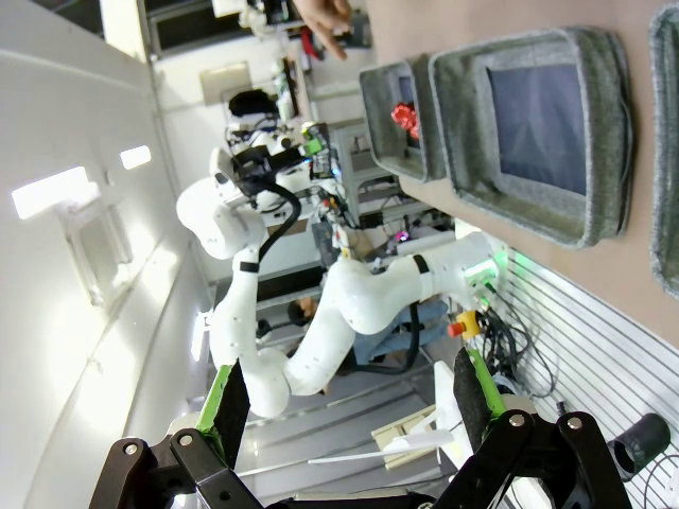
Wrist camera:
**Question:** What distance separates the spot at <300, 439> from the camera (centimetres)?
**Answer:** 393.8

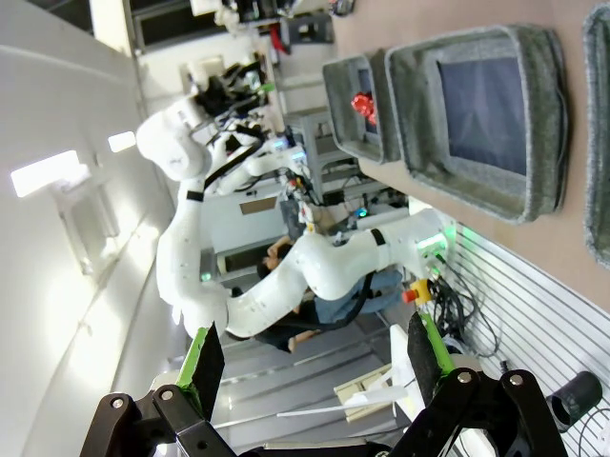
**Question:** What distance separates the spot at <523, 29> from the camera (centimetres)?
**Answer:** 26.2

